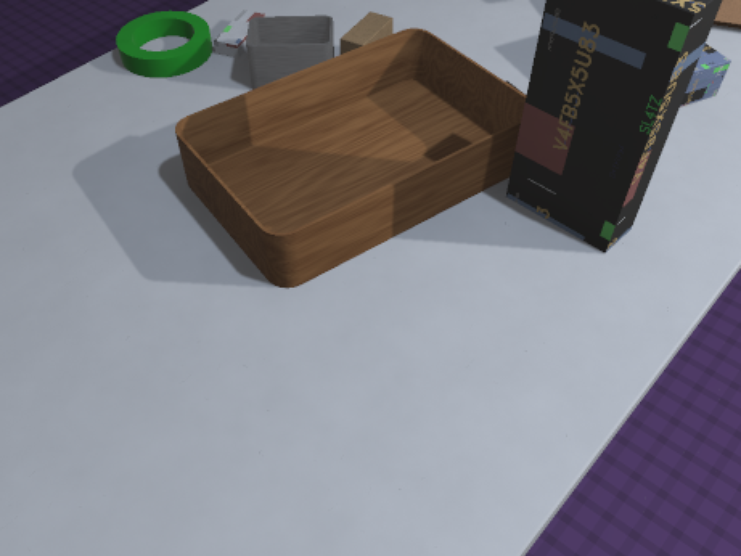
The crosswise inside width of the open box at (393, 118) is 8 inches.
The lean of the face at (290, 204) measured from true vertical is 90°.
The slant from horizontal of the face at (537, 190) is 90°.
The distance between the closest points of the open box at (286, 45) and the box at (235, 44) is 1 inch.
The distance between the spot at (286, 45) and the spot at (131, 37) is 8 inches.
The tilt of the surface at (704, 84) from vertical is 0°.
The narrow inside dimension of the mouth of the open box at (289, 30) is 2 inches.
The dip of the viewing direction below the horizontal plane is 48°.
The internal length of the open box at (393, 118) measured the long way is 12 inches.
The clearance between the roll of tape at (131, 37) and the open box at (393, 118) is 7 inches.
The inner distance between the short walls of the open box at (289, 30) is 4 inches.
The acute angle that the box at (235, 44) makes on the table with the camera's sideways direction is 69°.
